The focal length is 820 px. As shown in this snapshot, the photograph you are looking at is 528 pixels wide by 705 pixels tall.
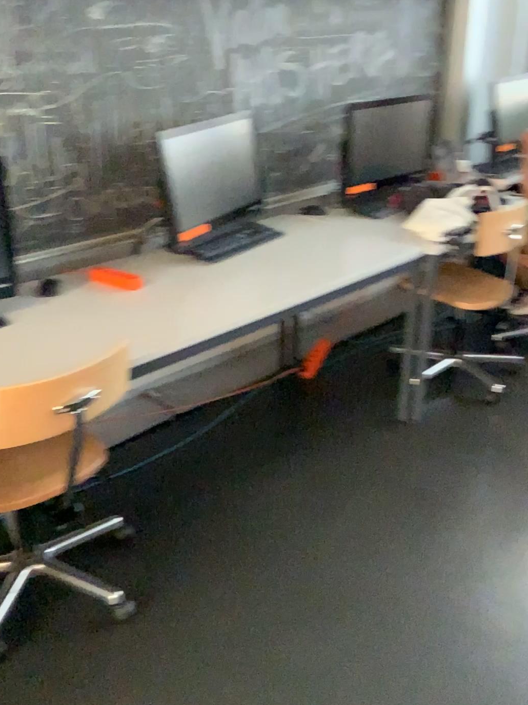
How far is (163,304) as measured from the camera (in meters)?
2.45

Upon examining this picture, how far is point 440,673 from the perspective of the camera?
2.08m

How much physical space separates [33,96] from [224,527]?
4.82ft

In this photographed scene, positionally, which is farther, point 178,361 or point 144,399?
point 144,399

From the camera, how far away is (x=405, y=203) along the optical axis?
3348mm

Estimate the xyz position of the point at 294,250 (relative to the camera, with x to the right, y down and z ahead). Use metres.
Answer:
(0.11, -0.37, 2.95)

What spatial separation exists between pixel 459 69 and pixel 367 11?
29.7 inches

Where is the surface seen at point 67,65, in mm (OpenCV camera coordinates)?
(-616, -899, 2560)

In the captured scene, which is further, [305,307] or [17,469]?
[305,307]

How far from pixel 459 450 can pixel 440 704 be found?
1.24 meters

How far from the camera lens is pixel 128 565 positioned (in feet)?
8.05

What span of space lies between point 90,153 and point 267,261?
0.69 metres

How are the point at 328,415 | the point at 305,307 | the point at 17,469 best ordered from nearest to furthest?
the point at 17,469, the point at 305,307, the point at 328,415

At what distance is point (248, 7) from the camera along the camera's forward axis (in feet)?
9.92

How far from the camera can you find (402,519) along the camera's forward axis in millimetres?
2688

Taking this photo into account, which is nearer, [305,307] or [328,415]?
[305,307]

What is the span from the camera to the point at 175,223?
2770mm

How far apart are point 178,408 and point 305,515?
2.91 ft

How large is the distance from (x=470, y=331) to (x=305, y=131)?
113 cm

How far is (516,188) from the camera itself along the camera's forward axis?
11.2 feet

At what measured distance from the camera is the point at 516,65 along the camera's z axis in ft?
14.4

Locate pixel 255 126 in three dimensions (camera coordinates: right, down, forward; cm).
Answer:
(-3, -90, 323)

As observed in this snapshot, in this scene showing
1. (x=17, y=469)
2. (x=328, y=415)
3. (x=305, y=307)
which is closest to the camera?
(x=17, y=469)
